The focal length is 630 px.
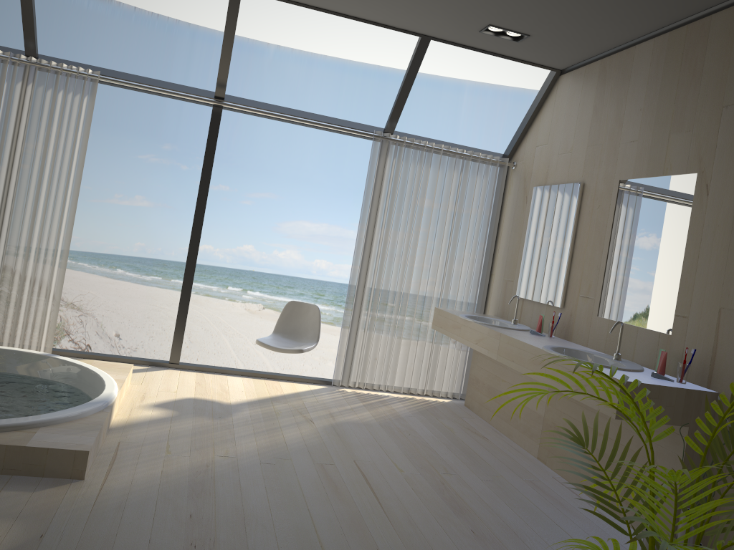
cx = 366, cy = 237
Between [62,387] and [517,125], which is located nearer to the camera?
[62,387]

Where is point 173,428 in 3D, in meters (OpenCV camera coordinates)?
(-1.07, 1.07, 3.53)

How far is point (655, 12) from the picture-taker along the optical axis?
359 centimetres

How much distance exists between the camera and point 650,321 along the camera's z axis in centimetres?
350

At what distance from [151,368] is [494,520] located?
2863mm

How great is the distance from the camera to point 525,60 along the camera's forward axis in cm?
478

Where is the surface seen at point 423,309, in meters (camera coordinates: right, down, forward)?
(0.47, 0.60, 5.29)

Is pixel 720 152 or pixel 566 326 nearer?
pixel 720 152

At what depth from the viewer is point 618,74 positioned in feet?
13.6

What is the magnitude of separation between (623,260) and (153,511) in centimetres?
287

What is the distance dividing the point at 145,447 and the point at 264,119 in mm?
12623

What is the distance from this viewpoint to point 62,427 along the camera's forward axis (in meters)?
2.91

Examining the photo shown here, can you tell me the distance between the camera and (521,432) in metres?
4.34

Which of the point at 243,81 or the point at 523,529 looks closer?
the point at 523,529

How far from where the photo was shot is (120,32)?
549 inches

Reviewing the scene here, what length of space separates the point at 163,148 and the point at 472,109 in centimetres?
734

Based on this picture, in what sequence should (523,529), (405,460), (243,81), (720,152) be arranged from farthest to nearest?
1. (243,81)
2. (405,460)
3. (720,152)
4. (523,529)

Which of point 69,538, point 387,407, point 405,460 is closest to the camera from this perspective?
point 69,538

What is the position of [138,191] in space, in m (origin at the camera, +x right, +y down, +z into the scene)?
(-5.15, -1.03, 14.32)

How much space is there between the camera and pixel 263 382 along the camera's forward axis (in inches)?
193

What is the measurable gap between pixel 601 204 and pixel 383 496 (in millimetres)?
2306

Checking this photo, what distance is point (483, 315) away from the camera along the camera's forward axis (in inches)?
203

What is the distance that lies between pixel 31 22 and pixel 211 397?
113 inches
